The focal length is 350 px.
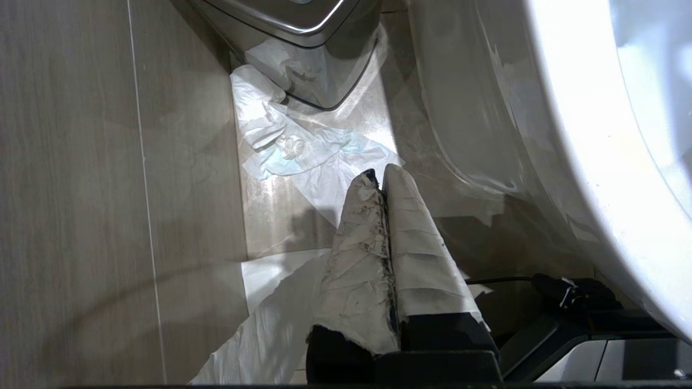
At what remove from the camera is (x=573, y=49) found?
0.693 feet

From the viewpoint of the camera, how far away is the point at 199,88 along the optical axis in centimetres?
51.8

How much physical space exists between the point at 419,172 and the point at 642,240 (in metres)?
0.440

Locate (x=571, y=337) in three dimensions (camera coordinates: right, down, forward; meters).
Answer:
(0.248, 0.155, 0.392)

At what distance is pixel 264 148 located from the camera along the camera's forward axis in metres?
0.634

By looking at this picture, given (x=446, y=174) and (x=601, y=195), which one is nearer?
(x=601, y=195)

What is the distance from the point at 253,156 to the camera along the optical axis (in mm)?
642

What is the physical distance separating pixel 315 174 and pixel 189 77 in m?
0.253

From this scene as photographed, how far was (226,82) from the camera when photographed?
2.070ft

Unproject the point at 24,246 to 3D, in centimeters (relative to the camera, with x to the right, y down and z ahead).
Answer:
(-20.7, 3.1, 22.4)

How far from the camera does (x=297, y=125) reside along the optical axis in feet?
2.044

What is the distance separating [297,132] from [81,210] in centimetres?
39.0

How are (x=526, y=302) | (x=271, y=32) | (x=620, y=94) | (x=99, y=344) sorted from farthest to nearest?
(x=526, y=302) → (x=271, y=32) → (x=99, y=344) → (x=620, y=94)

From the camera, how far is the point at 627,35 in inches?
15.75

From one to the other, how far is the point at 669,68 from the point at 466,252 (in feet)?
1.205

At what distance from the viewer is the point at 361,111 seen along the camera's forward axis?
649 millimetres

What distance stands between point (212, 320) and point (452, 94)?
19.81 inches

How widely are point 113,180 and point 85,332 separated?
0.128 meters

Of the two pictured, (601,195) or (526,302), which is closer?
(601,195)

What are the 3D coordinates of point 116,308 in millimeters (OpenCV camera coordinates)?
(-200, 94, 303)

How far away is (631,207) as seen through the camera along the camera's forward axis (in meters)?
0.213

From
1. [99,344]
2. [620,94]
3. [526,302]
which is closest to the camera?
[620,94]

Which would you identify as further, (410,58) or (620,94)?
(410,58)
